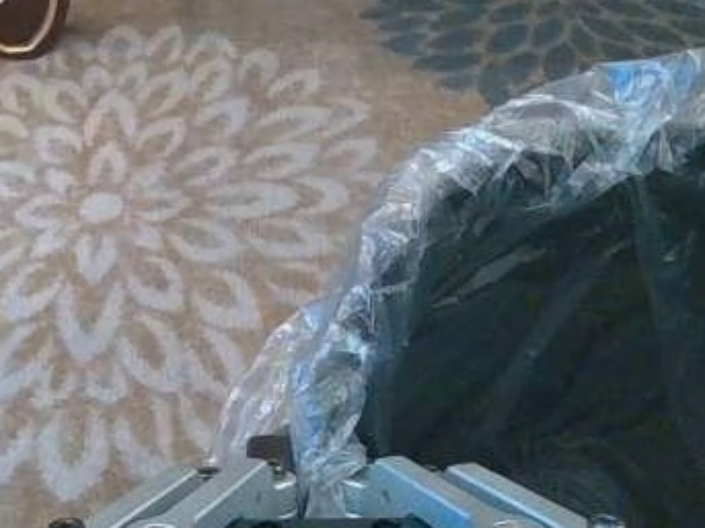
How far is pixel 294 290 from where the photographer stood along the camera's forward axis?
548 mm

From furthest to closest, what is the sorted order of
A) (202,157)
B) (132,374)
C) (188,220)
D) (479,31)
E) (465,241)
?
1. (479,31)
2. (202,157)
3. (188,220)
4. (132,374)
5. (465,241)

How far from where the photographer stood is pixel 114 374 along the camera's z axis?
49.4 cm

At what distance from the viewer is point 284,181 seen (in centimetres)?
61.2

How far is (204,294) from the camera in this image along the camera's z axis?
0.538 metres

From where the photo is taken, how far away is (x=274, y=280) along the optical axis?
0.551 meters

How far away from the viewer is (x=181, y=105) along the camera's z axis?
66.1 centimetres

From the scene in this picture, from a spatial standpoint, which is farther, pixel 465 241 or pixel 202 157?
pixel 202 157

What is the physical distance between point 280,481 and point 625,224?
0.118 metres

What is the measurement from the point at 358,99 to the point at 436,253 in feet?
1.626

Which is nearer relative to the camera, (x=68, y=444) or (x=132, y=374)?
(x=68, y=444)

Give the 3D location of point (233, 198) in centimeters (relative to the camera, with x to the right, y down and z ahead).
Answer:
(-8.9, -4.9, 59.8)

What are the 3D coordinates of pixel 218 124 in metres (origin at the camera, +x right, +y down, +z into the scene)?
(-0.108, -0.113, 0.649)

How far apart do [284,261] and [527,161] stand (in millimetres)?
364

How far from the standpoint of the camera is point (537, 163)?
0.211 meters

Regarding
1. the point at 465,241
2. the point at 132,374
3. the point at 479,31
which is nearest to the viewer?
the point at 465,241

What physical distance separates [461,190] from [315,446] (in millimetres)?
73

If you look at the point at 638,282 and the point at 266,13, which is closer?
the point at 638,282

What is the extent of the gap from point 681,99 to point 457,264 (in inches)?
2.88

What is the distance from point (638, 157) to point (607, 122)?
12mm

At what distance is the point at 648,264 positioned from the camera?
0.230 meters

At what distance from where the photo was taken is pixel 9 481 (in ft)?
1.458

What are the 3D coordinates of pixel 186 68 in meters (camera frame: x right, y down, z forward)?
(-0.144, -0.169, 0.692)
